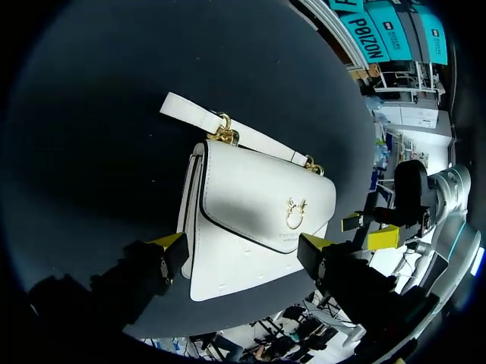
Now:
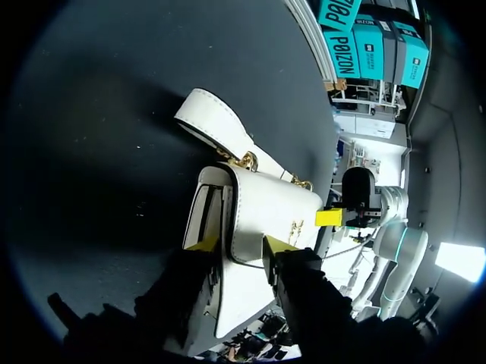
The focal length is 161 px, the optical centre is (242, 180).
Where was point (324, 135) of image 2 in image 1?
[355, 121]
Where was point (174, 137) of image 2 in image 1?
[169, 126]
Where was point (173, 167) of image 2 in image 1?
[170, 147]
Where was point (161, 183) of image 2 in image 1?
[161, 158]
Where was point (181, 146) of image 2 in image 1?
[175, 132]
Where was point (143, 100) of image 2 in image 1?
[145, 104]
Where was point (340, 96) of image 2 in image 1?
[382, 85]
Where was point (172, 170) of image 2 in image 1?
[169, 149]
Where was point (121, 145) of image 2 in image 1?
[132, 134]
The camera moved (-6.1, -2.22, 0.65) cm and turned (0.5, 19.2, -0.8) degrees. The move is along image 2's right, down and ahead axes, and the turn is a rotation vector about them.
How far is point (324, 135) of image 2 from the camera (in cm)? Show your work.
In image 1: (355, 121)
Lens distortion: too large to triangulate
Depth by eye ≈ 42.4 cm
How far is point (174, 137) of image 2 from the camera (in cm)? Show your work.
In image 1: (169, 126)
Lens distortion: too large to triangulate
Depth by eye ≈ 9.6 cm
